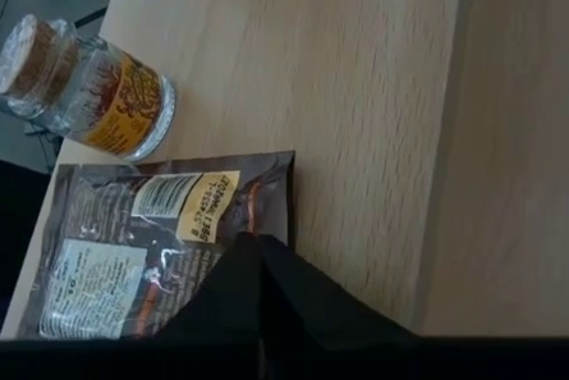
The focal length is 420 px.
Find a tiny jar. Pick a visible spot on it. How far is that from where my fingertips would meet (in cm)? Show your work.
Where the fingertips would meet: pixel (263, 257), depth ≈ 11.0 cm
Tiny jar: pixel (78, 88), depth ≈ 15.0 cm
Forward = object depth - fingertip depth = 15.0 - 11.0 = 4.0 cm
Right of the fingertips ≈ -6.3 cm
Down from the fingertips ≈ -5.4 cm
Straight-line distance = √(forward² + right² + down²) = √(4.0² + (-6.3)² + (-5.4)²) = 9.2 cm
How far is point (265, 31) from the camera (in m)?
0.15
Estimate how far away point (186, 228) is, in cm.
13.6
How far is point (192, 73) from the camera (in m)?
0.17
